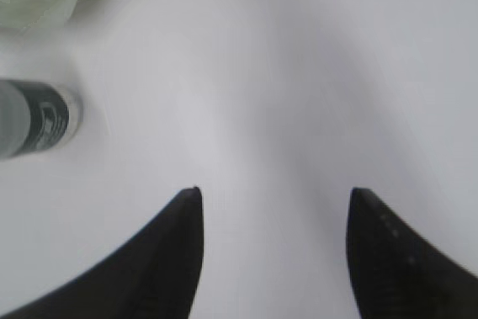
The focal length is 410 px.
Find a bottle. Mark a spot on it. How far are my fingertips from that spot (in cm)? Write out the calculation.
Where the fingertips would meet: at (273, 217), depth: about 12.0 cm
Bottle: at (39, 114), depth: about 27.6 cm
Ahead = object depth - fingertip depth = 27.6 - 12.0 = 15.6 cm
Right of the fingertips: about -15.2 cm
Down from the fingertips: about -2.8 cm
Straight-line distance = sqrt(ahead^2 + right^2 + down^2) = sqrt(15.6^2 + (-15.2)^2 + (-2.8)^2) = 22.0 cm
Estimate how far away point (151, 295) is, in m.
0.075
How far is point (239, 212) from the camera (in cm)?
34.9
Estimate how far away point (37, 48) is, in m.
0.343
